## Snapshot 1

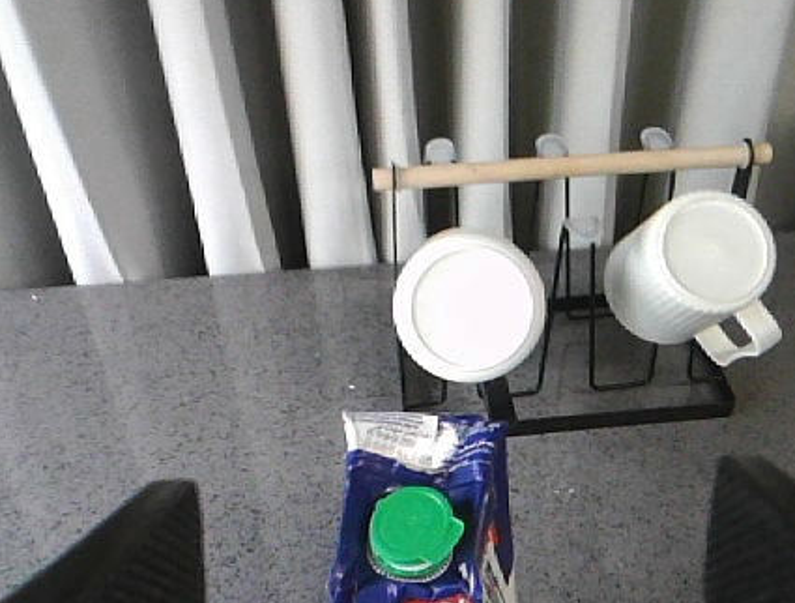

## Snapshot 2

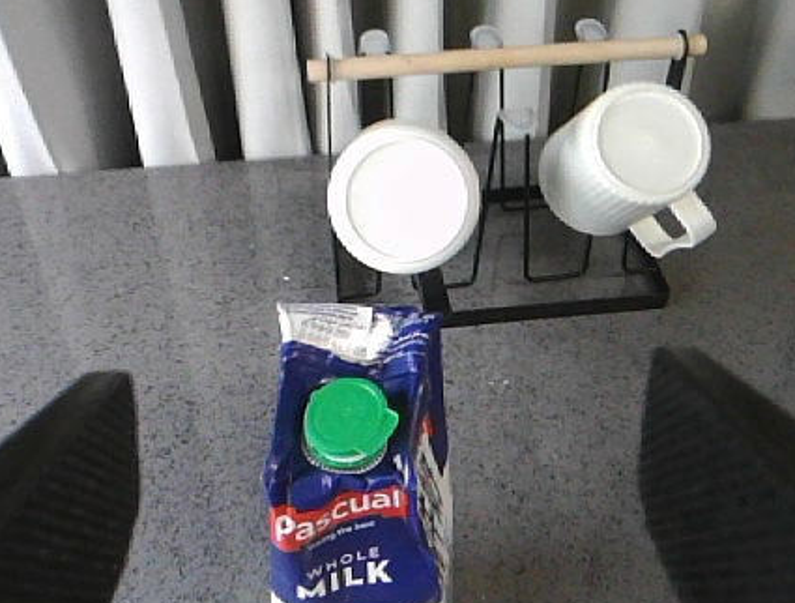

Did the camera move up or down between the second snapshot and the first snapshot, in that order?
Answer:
up
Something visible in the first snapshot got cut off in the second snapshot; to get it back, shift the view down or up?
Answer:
up
